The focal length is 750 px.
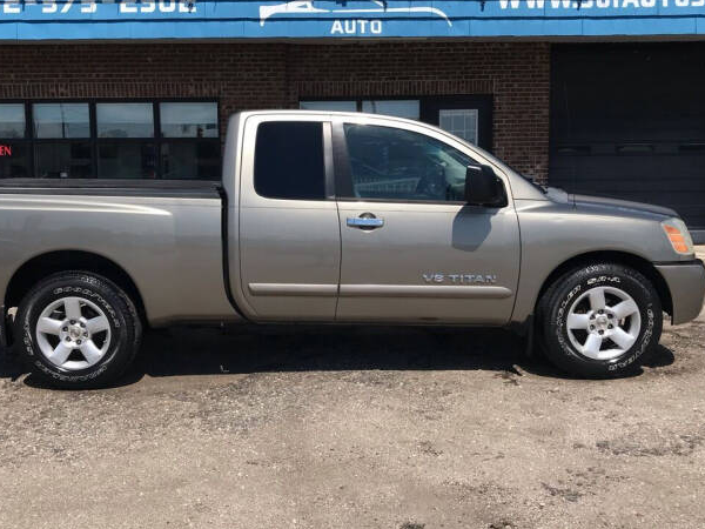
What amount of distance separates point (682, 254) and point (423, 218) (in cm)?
181

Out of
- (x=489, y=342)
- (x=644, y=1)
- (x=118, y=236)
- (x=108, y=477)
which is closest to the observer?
(x=108, y=477)

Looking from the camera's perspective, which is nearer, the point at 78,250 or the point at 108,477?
the point at 108,477

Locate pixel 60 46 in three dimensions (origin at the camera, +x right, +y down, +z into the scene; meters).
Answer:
(-4.53, -3.38, 11.52)

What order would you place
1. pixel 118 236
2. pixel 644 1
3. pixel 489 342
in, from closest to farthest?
pixel 118 236 → pixel 489 342 → pixel 644 1

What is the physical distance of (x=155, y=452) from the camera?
4020 mm

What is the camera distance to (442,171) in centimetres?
520

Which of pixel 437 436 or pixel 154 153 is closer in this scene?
pixel 437 436

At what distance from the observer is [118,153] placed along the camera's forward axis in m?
11.9

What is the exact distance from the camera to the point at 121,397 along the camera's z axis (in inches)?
193

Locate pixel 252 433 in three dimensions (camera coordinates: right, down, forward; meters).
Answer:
(-0.58, 0.96, 4.29)

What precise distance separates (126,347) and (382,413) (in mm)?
1766

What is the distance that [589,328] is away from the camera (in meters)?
5.19

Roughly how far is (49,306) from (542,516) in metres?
3.35

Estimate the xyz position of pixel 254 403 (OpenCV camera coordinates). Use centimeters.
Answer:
(-63, 89, 478)

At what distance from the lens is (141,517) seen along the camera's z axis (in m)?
3.29

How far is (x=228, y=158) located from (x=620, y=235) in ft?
8.90

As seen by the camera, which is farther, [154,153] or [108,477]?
[154,153]

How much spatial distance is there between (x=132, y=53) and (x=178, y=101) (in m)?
1.00

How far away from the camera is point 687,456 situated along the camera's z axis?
13.0 ft

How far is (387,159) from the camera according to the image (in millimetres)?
5142

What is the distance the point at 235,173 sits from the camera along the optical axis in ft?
16.6

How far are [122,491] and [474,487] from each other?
1.67 meters
